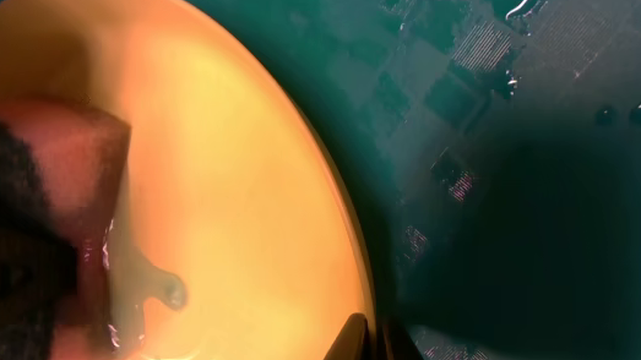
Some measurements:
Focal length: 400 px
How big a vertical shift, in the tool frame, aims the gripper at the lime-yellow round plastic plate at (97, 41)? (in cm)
6.2 centimetres up
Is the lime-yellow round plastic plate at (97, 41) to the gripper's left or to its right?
left
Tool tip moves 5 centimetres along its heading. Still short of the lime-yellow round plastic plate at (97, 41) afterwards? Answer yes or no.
yes
